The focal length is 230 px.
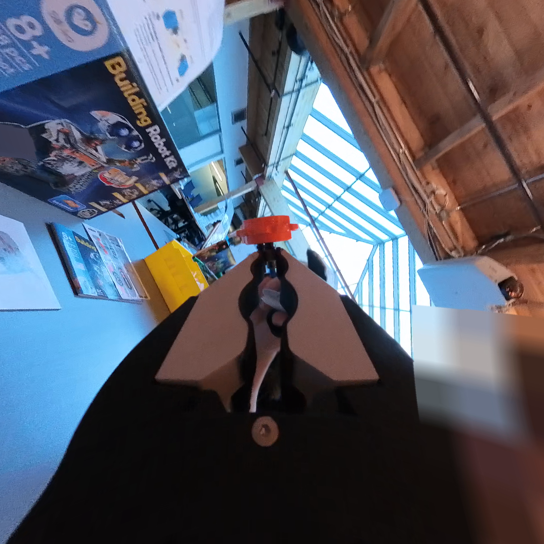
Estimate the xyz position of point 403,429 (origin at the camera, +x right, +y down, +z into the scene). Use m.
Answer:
(0.031, 0.037, 0.054)

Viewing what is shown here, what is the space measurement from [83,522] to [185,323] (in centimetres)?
5.0

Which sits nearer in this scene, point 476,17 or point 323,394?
point 323,394

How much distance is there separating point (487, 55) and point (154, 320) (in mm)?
2980

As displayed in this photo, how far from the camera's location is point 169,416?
5.6cm

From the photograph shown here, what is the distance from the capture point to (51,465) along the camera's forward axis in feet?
0.631

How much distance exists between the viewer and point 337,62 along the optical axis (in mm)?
2491

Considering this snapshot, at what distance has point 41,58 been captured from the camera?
20.6 cm

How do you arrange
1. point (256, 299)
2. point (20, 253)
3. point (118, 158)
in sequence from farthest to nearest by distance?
point (118, 158) → point (20, 253) → point (256, 299)

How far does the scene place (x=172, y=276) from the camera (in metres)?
0.648

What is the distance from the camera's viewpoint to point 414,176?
2497 mm

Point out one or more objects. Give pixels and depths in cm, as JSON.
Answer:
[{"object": "yellow bin", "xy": [173, 271], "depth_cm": 64.9}, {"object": "printed sheet", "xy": [173, 44], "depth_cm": 38.8}, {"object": "large blue kit box", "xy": [85, 130], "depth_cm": 28.4}, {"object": "flat booklet tray", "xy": [96, 262], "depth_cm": 40.7}, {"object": "white table", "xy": [58, 368], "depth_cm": 24.1}]

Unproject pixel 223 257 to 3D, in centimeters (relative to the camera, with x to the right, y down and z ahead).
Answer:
(-30.5, -8.9, 144.1)

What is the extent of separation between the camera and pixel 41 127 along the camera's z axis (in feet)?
0.843

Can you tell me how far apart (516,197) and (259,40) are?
4984mm

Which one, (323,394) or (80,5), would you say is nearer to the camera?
(323,394)

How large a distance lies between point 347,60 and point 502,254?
258.1 cm

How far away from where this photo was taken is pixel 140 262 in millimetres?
623
